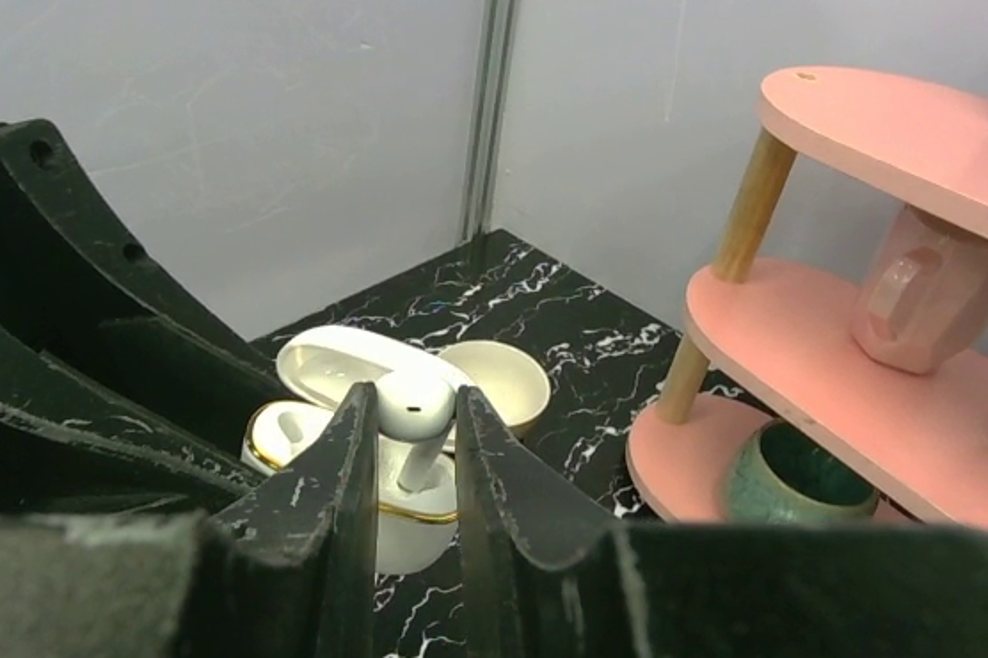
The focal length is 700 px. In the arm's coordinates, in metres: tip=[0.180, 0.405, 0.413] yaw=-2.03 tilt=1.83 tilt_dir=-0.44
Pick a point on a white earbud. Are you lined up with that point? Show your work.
White earbud: at (416, 401)
Going straight down, the gripper lands at: (418, 400)
Offset right in the picture ~ 0.000 m
Offset up in the picture ~ -0.007 m
Picture right, in the arm's axes = (cos(yaw), sin(yaw)) = (cos(-2.03), sin(-2.03)) = (-0.443, -0.896)
Picture up, in the arm's axes = (-sin(yaw), cos(yaw)) = (0.896, -0.443)
Move = offset right * picture right + offset up * picture up = 0.000 * (-0.443, -0.896) + (-0.007) * (0.896, -0.443) = (-0.006, 0.003) m
Goal = tip + move = (0.180, 0.405) + (-0.006, 0.003) = (0.174, 0.408) m
Distance to move = sqrt((-0.006)**2 + 0.003**2) = 0.007 m
Lined up (within 0.02 m)? 0.007 < 0.02, so yes
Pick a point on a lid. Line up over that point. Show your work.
Lid: at (322, 360)
Going straight down, the gripper lands at: (418, 400)
Offset right in the picture ~ -0.023 m
Offset up in the picture ~ 0.017 m
Picture right, in the arm's axes = (cos(yaw), sin(yaw)) = (cos(-2.03), sin(-2.03)) = (-0.443, -0.896)
Picture up, in the arm's axes = (-sin(yaw), cos(yaw)) = (0.896, -0.443)
Move = offset right * picture right + offset up * picture up = -0.023 * (-0.443, -0.896) + 0.017 * (0.896, -0.443) = (0.025, 0.013) m
Goal = tip + move = (0.180, 0.405) + (0.025, 0.013) = (0.205, 0.418) m
Distance to move = sqrt(0.025**2 + 0.013**2) = 0.028 m
Lined up before moving (within 0.02 m)? 0.028 >= 0.02, so no
